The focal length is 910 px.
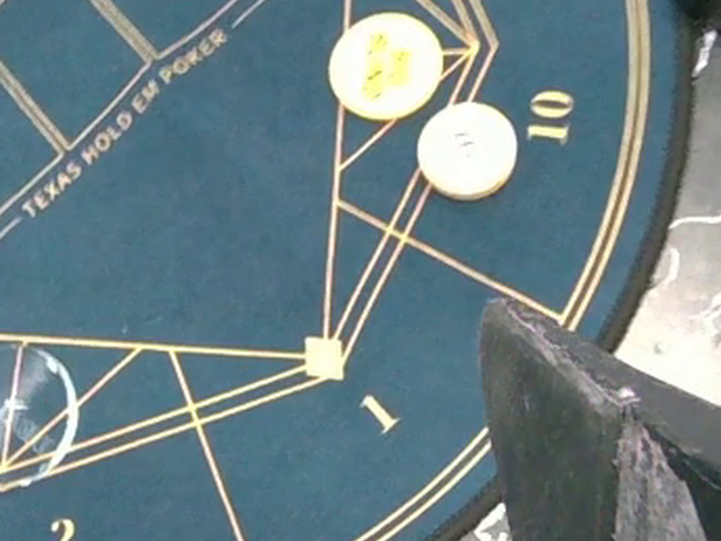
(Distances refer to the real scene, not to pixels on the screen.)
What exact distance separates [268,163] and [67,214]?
0.10 metres

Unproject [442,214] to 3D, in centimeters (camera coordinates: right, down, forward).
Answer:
(3.5, -2.5, 40.1)

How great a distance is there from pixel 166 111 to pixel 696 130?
0.781 ft

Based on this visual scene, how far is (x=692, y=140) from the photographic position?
39.9 cm

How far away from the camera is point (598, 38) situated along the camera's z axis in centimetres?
40.8

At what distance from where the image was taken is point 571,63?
0.41m

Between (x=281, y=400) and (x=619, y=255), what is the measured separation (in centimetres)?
15.4

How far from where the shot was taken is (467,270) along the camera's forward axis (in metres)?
0.39

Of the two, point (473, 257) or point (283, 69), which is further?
point (283, 69)

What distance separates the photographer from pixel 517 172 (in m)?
0.40

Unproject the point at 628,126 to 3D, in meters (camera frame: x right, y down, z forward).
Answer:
(0.113, -0.062, 0.398)

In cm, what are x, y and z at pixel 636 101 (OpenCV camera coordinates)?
(11.8, -7.4, 40.0)

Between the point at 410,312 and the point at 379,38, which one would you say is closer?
the point at 410,312

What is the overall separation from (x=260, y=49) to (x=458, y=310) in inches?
6.12

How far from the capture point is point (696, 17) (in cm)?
40.1

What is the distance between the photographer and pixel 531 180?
1.309 feet

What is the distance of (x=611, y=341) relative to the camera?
381 millimetres

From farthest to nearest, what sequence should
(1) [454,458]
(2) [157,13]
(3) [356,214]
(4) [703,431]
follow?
(2) [157,13]
(3) [356,214]
(1) [454,458]
(4) [703,431]

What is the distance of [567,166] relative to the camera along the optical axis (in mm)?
399

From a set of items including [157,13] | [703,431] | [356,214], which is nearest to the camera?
[703,431]

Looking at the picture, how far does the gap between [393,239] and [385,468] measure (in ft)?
0.32

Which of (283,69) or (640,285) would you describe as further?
(283,69)

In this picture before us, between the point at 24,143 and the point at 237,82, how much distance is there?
4.40 inches
